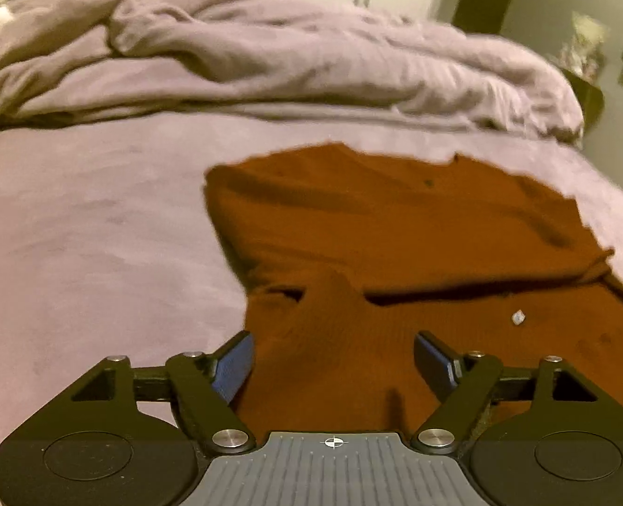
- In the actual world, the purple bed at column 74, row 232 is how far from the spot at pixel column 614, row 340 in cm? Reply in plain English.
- Best guess: 51.3cm.
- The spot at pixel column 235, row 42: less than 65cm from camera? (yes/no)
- Yes.
